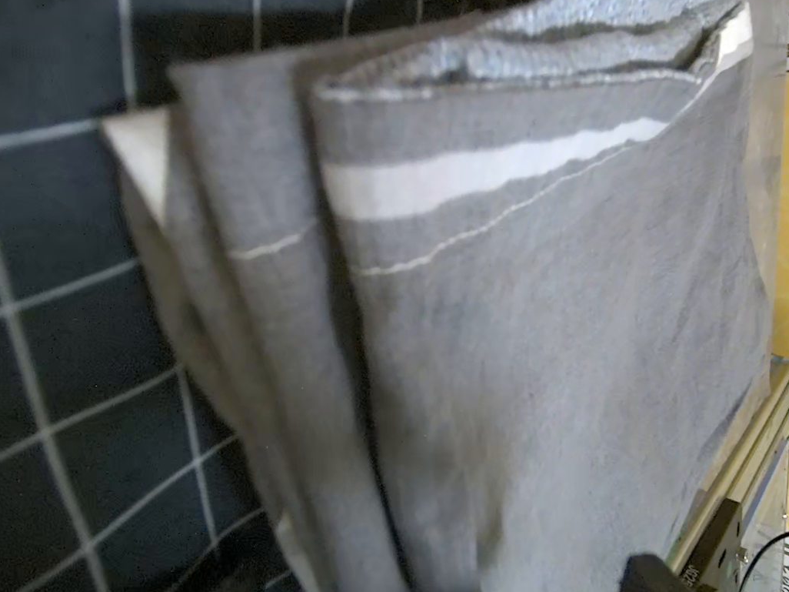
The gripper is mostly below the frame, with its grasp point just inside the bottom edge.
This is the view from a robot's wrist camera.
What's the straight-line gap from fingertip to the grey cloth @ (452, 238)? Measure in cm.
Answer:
6 centimetres.
